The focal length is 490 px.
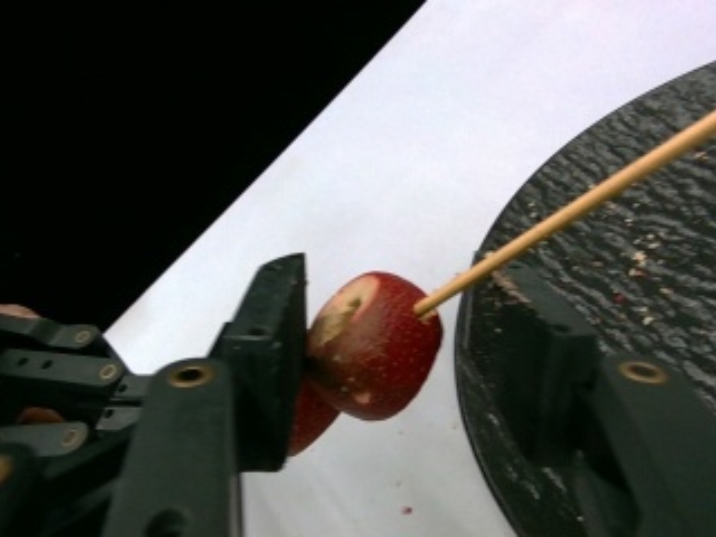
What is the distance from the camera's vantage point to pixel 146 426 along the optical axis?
6.0 cm

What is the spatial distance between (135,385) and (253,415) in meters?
0.10

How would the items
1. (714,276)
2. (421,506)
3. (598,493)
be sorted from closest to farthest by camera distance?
(598,493) < (714,276) < (421,506)

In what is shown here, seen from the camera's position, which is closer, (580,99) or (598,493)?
(598,493)

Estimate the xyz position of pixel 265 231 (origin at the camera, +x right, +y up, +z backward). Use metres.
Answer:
(-0.075, 0.030, -0.394)

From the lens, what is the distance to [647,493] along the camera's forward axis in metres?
0.05

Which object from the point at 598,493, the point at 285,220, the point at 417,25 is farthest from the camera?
the point at 417,25

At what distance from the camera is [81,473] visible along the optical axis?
0.06 metres

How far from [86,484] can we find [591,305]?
0.16 metres

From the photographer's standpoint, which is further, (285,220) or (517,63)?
(285,220)

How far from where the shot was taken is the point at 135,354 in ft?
1.30

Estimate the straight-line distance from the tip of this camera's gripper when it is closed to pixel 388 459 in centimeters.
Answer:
10.5

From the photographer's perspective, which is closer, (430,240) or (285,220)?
(430,240)

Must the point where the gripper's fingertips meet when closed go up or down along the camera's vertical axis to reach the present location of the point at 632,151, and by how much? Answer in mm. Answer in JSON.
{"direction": "up", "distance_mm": 55}

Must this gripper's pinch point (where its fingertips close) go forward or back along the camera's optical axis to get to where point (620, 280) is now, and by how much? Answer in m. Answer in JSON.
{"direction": "forward", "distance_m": 0.057}

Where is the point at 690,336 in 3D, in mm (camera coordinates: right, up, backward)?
(100, -21, -146)

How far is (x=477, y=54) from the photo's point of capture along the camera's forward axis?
0.37 metres

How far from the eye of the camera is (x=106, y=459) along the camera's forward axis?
0.07 m

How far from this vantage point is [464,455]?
176 millimetres

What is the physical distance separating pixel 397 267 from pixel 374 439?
9.6cm

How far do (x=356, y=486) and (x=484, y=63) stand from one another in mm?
298

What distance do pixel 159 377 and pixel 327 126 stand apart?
418 mm

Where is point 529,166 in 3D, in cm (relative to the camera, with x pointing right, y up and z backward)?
(8.9, 5.3, -25.2)

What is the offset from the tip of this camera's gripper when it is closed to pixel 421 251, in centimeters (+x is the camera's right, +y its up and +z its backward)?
(2.6, 1.8, -14.9)

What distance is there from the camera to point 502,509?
135 mm

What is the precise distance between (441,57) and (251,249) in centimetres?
22.3

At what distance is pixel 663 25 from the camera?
0.846ft
